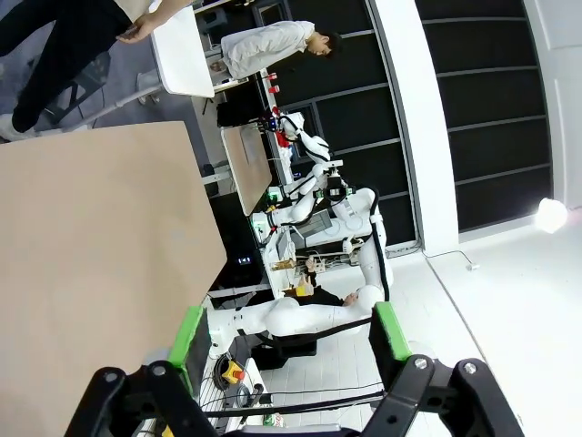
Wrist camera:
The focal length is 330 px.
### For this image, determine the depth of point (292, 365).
Estimated at 3.49 meters.

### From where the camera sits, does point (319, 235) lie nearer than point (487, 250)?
yep

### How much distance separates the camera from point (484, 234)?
Point (484, 234) sits about 4.95 meters away.

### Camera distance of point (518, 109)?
Point (518, 109) sits about 4.27 meters away.

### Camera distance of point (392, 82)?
Maybe 4.33 meters.

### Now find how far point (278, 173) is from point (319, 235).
Around 0.93 meters, point to point.

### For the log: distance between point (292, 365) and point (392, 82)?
It's about 4.02 meters.

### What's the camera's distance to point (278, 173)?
Around 4.09 meters.

